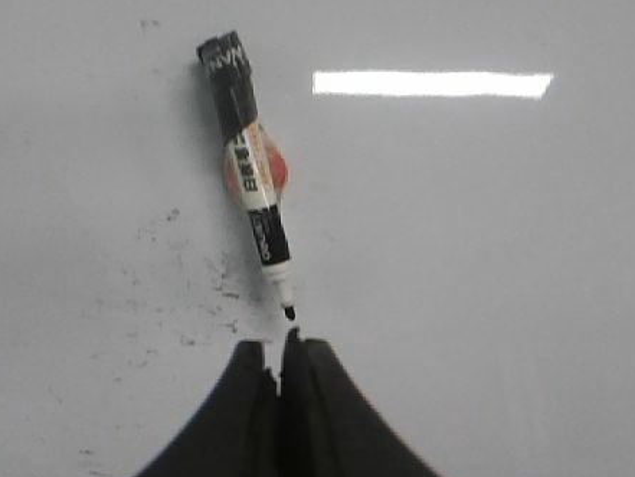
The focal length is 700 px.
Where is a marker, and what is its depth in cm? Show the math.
Pixel: (222, 56)
Opposite edges: (218, 38), (293, 318)
Span in the image = sqrt((293 - 218)^2 + (318 - 38)^2) = 290 px
Actual span: about 13.2 cm
Depth = focal length * actual span / span in the image = 700 * 13.2 / 290 = 31.9 cm
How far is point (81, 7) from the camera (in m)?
0.33
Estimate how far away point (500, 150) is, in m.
0.34
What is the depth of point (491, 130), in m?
0.34
